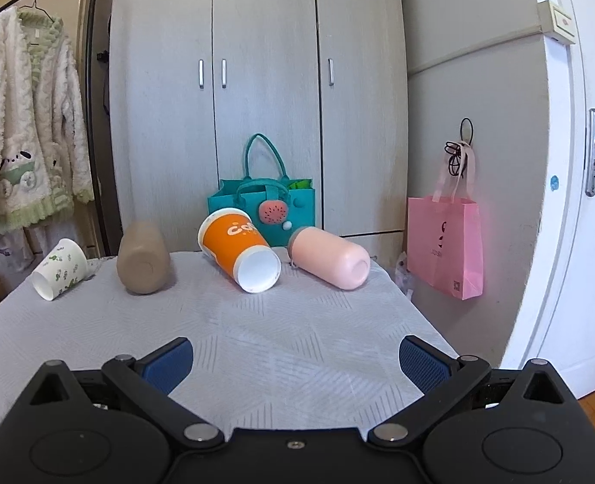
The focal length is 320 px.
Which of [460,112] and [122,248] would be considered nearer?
[122,248]

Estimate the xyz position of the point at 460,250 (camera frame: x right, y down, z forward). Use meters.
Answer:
(0.420, 0.015, 0.757)

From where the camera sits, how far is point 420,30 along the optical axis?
3.037ft

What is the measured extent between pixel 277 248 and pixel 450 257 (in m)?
0.526

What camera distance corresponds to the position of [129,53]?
0.796m

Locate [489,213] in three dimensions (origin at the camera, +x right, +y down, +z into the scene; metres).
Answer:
(0.499, -0.082, 0.727)

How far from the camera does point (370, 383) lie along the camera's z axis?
0.768 feet

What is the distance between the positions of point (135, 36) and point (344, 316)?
1.039m

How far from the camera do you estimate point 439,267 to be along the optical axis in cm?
85.9

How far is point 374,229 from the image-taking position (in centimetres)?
118.8

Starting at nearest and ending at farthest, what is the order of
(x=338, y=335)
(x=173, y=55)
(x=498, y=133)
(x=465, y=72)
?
(x=338, y=335) < (x=498, y=133) < (x=465, y=72) < (x=173, y=55)

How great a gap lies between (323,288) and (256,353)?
0.147 m

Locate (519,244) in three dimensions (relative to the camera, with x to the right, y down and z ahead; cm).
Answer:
(52.0, -0.6, 62.4)

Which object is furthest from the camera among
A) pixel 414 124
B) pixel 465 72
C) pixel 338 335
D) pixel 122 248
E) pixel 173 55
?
pixel 414 124

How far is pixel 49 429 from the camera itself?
43 millimetres

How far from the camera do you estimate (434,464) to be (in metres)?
0.042

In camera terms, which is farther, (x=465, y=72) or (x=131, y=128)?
(x=131, y=128)

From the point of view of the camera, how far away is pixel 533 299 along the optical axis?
2.011 feet

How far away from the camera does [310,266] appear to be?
0.419 m

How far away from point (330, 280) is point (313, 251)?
0.150ft

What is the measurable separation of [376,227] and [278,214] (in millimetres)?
486

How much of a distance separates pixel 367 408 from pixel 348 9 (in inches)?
46.80

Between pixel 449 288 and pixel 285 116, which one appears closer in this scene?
pixel 449 288
